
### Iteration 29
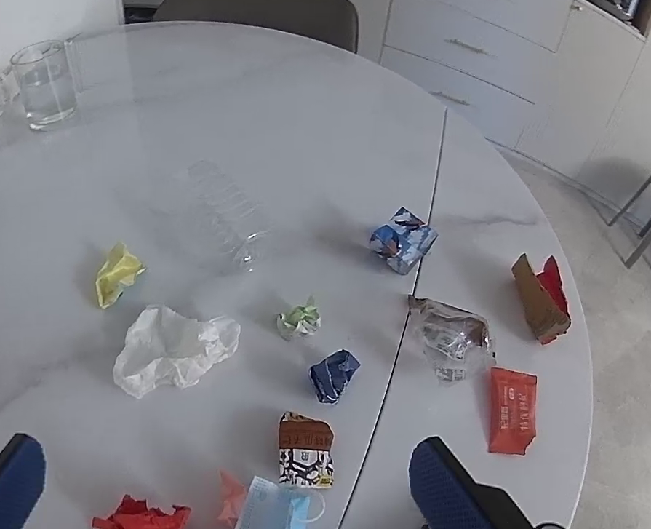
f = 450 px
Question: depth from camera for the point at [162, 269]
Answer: 42.4 centimeters

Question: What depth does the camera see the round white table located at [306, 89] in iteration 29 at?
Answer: 70.7 centimeters


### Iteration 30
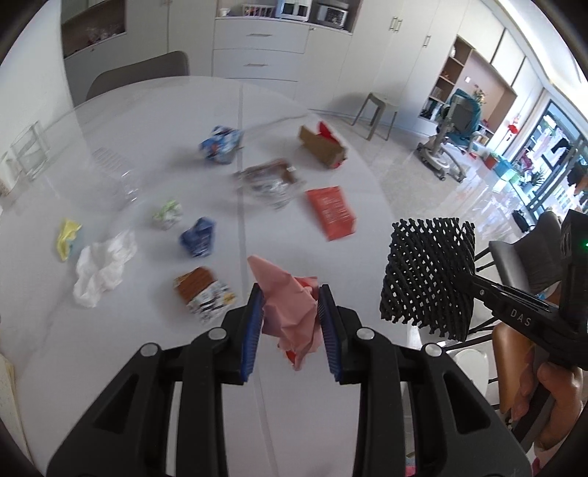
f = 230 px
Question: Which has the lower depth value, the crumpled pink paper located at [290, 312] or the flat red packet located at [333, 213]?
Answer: the crumpled pink paper

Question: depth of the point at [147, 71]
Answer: 54.7 centimeters

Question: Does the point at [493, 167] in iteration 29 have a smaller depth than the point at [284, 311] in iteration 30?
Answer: no

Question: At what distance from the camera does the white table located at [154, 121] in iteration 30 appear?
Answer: 39.9 centimeters


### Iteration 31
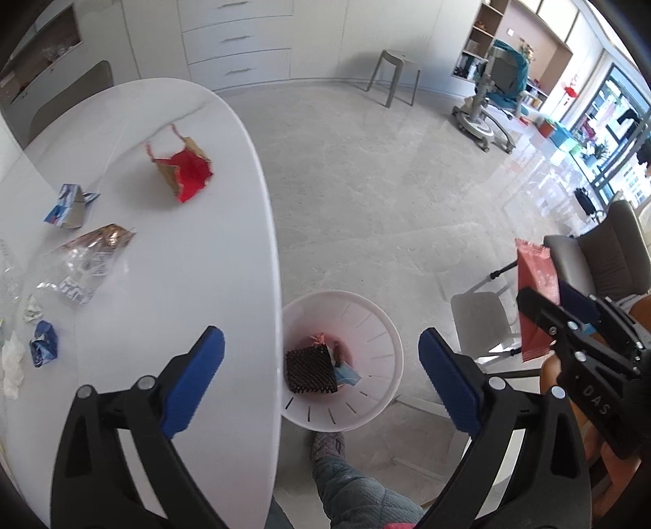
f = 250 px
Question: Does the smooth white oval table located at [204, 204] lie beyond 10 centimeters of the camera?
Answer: yes


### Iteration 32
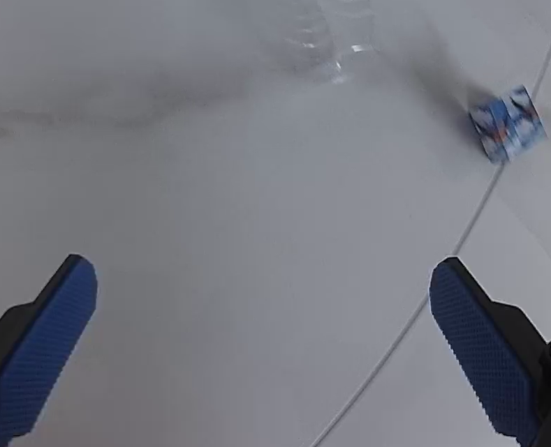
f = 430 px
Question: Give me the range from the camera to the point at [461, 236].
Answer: 30.0 centimeters

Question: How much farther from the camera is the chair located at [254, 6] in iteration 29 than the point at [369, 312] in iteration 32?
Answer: 61.2 centimeters

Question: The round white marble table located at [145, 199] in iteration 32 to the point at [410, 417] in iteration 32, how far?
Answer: 22.4 centimeters

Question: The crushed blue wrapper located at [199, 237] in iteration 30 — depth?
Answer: 23.3 centimeters

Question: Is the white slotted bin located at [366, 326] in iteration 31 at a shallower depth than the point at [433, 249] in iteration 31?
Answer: yes

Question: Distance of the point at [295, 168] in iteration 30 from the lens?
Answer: 36.5 centimeters

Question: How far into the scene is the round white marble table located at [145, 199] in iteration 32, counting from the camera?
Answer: 23.7 centimeters

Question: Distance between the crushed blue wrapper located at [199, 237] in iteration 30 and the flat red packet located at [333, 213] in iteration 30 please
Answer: 17.7 centimeters

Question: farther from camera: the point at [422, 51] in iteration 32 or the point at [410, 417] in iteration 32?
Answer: the point at [422, 51] in iteration 32

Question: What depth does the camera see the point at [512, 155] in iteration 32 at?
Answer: 28.4 centimeters

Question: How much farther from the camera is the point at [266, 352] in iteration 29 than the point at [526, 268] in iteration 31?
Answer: 26.6 centimeters

